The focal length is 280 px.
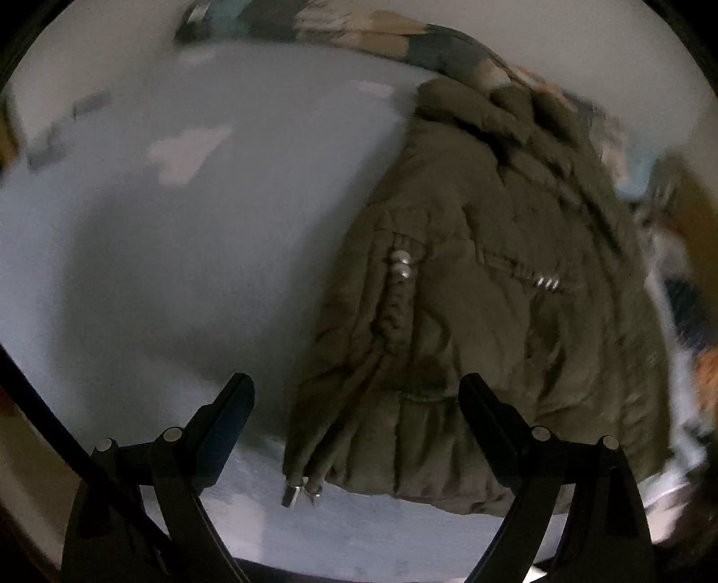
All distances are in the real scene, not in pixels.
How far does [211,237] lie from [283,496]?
0.535 ft

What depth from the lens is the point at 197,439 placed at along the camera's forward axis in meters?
0.063

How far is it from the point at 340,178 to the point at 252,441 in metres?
0.202

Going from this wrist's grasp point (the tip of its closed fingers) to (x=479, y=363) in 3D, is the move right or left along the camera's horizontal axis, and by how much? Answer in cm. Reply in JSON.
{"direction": "right", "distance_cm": 6.2}

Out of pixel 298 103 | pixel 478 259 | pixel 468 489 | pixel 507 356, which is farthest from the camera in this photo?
pixel 298 103

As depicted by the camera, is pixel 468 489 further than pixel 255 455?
No

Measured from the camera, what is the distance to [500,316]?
0.489ft

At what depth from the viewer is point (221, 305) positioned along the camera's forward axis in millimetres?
146

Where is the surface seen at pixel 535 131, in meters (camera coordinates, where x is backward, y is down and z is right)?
(-0.235, -0.202, 0.213)

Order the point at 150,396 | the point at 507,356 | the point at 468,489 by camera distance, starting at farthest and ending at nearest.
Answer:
the point at 507,356
the point at 150,396
the point at 468,489

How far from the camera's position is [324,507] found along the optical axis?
0.111m

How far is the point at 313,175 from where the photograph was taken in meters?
0.210

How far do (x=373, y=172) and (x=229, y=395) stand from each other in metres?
0.215

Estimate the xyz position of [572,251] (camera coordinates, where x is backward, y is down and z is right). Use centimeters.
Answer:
(-20.7, -4.7, 21.0)

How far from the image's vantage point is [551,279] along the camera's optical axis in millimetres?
179

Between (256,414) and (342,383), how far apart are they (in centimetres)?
5.5

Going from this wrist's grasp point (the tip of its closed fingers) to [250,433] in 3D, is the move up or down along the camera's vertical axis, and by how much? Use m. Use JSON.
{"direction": "down", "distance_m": 0.033}

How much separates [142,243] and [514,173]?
344 mm

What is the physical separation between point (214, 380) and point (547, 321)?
0.215 metres

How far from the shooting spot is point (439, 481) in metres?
0.093

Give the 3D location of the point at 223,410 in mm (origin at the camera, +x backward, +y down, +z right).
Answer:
(-80, 37, -45)

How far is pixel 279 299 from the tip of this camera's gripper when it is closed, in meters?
0.063

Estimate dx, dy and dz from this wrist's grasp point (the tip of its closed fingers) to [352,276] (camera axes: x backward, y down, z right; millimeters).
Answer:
(-1, -46, -3)

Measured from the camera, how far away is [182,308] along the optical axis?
0.457ft

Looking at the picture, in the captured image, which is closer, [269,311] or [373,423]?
[373,423]

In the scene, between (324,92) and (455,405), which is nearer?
(455,405)

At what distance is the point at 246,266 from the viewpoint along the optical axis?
16.1cm
